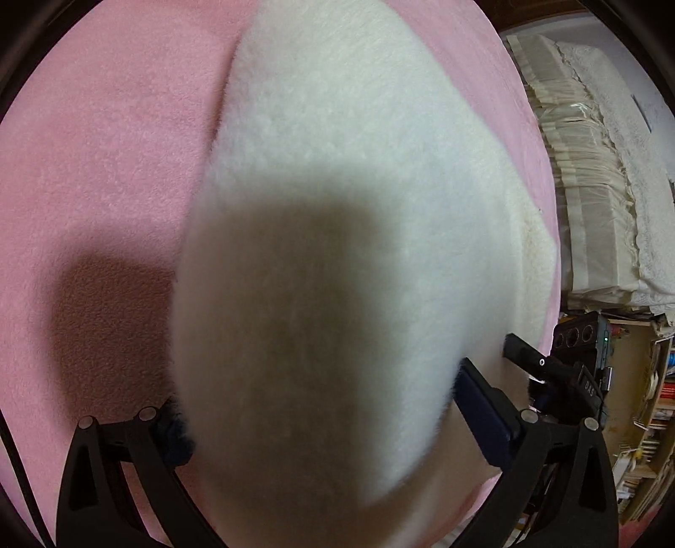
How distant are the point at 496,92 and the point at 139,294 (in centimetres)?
46.6

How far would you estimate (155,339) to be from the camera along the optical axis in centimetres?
7.4

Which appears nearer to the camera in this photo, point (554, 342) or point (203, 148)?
point (203, 148)

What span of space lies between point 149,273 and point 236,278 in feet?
0.105

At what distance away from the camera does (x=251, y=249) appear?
0.268 feet

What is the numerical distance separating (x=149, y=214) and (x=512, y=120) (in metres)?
0.459

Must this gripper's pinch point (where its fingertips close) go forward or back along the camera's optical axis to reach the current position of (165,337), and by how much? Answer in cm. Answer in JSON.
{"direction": "back", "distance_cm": 5.5}

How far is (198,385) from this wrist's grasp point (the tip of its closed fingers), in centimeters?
7.2

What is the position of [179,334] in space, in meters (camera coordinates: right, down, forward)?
(-0.056, 0.017, 0.079)

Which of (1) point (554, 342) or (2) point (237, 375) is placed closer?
(2) point (237, 375)

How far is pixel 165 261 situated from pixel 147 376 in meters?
0.043

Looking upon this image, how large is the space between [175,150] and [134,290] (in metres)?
0.051

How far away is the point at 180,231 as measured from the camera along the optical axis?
0.250 ft

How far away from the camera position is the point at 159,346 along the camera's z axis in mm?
75

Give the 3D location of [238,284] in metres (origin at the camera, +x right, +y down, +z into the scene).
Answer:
(-0.032, -0.001, 0.081)

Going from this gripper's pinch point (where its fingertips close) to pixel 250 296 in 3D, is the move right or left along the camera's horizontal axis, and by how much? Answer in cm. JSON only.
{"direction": "left", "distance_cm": 2.7}

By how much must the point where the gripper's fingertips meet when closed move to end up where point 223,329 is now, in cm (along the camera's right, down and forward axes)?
(-3.7, -2.1, -5.2)

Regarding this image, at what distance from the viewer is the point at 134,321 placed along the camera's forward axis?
0.069 m

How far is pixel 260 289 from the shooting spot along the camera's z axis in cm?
8.1

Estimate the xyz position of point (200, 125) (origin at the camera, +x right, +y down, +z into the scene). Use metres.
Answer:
(-0.051, -0.061, 0.074)

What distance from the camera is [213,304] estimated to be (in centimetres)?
8.0

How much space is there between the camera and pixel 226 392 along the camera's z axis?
7.7 cm

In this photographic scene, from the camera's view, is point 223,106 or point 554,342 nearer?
point 223,106

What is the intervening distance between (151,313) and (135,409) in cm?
4.0

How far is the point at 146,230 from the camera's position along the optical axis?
0.223 ft
